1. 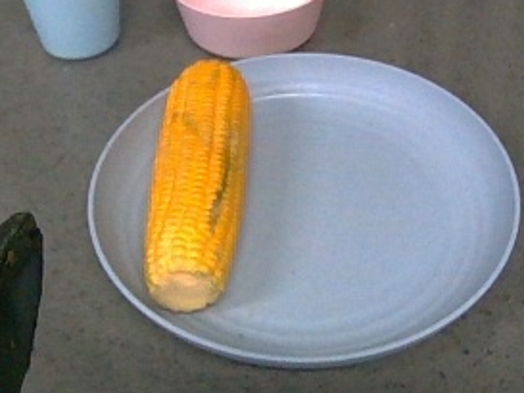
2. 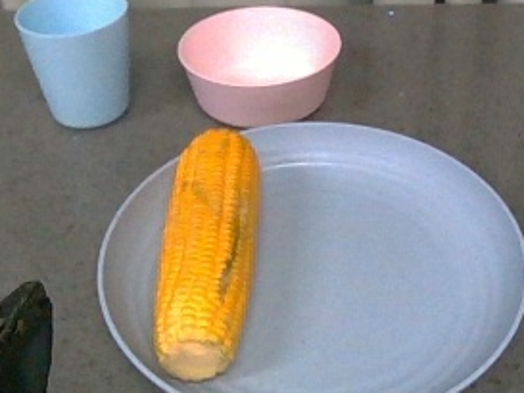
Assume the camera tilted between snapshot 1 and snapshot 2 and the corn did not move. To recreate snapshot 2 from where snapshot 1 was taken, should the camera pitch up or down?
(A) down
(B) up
B
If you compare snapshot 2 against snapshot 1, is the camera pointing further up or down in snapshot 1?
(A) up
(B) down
B
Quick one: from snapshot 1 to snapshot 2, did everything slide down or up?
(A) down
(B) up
A
